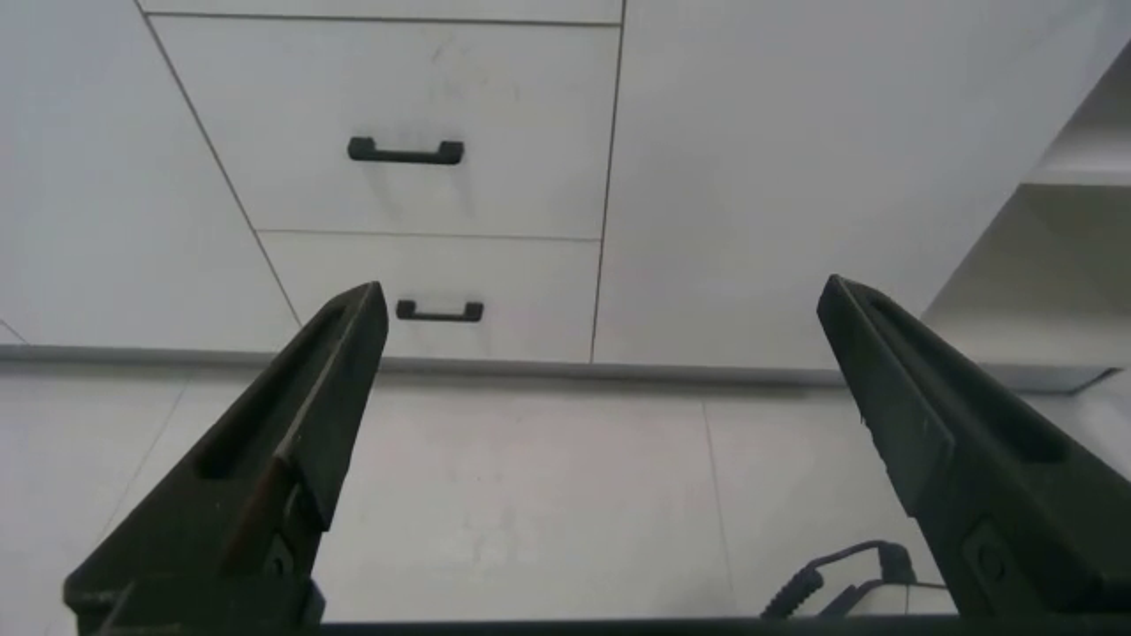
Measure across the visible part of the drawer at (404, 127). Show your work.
Physical size ≈ 36.3 cm
Edges: (203, 122), (609, 133)
Size in the image = √((609 − 203)² + (133 − 122)²) = 406 px
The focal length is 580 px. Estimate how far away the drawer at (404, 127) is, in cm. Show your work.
Depth = focal length × physical size ÷ size in the image = 580 × 36.3 ÷ 406 = 51.9 cm
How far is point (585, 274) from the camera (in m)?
0.65
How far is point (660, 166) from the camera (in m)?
0.54
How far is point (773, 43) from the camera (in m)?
0.45
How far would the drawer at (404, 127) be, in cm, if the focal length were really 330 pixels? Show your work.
Depth = focal length × physical size ÷ size in the image = 330 × 36.3 ÷ 406 = 29.5 cm
